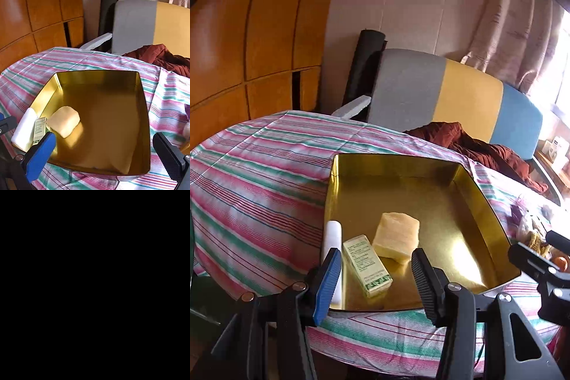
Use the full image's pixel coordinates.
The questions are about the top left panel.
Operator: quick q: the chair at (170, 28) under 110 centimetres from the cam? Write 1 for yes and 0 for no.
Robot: 1
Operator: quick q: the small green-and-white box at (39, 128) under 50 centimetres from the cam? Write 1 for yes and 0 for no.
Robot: 1
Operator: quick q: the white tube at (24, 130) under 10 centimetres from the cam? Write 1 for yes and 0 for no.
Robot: 0
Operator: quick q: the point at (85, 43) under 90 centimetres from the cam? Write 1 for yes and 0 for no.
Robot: 0
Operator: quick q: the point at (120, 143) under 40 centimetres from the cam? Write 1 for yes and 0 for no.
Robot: 1
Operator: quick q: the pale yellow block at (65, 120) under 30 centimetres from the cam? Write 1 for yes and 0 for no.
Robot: 1
